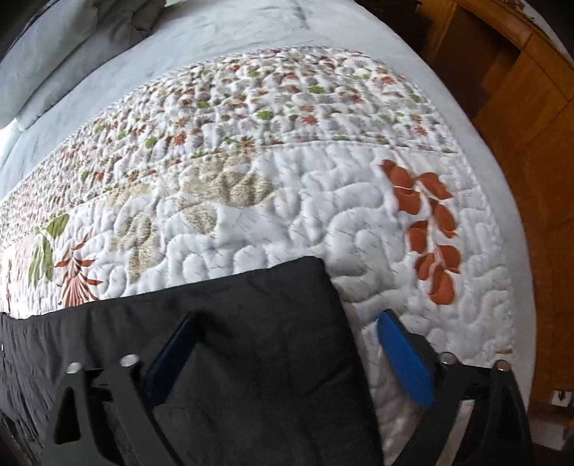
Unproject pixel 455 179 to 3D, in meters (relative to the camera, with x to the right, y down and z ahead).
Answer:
(0.123, -0.041, 0.129)

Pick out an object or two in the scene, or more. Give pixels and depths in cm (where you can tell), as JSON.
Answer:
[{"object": "pants", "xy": [258, 328], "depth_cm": 10.3}, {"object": "wooden cabinet", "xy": [511, 87]}]

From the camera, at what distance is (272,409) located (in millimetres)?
87

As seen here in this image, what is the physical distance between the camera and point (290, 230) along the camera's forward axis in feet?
0.388

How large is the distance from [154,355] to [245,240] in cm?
7.3

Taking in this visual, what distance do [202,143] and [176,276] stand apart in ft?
0.305

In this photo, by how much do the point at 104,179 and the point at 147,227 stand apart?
8.9 centimetres

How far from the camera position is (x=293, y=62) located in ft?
0.578

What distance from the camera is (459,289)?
10.4 cm

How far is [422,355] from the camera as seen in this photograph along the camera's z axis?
0.201 feet

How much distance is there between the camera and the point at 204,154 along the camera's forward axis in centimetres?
14.1

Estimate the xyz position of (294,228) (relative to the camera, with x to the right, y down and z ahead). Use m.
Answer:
(0.004, -0.002, 0.118)

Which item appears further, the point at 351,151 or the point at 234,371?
the point at 351,151

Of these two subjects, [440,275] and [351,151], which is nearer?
[440,275]

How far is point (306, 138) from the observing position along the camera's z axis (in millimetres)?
139

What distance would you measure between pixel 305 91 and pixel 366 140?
0.220 ft

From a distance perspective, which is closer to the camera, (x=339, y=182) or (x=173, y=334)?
(x=173, y=334)

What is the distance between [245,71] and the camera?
174 mm
